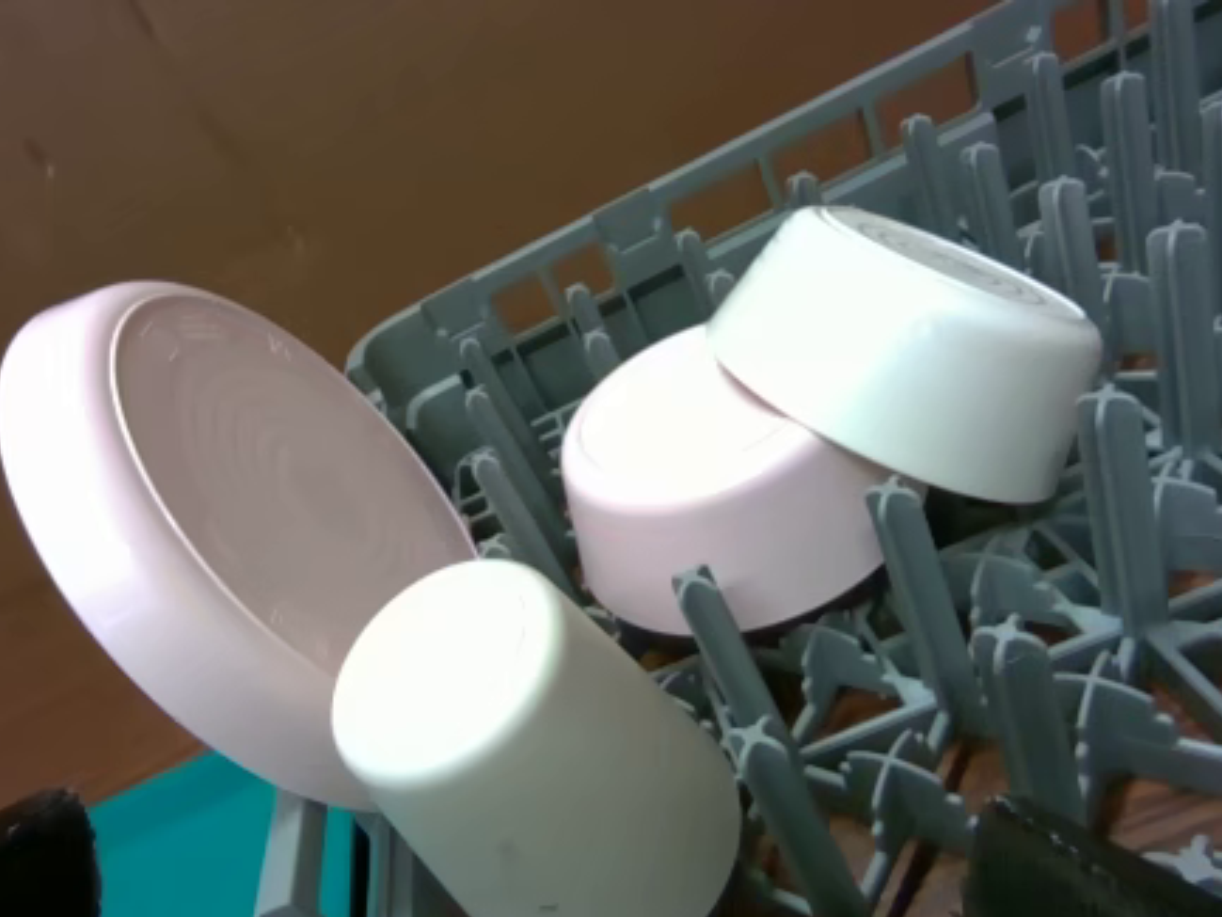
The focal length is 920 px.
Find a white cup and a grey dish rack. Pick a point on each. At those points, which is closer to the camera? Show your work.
White cup: pixel (546, 774), depth ≈ 17.9 cm
Grey dish rack: pixel (1147, 167), depth ≈ 34.4 cm
Comparison: 17.9 < 34.4
Closer: white cup
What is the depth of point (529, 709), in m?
0.174
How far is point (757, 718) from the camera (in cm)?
24.9
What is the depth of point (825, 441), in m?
0.249
